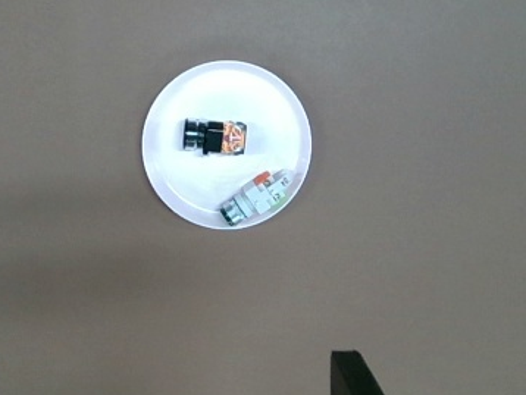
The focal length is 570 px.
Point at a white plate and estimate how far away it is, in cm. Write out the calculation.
Position in the image: (191, 182)
Edges: (143, 145), (310, 145)
Span in the image = 310 - 143 = 167 px
Real span: about 18.4 cm
Depth = focal length * real span / span in the image = 570 * 18.4 / 167 = 62.8 cm
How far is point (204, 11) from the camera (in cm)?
62.2
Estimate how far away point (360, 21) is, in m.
0.62
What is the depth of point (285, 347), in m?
0.66
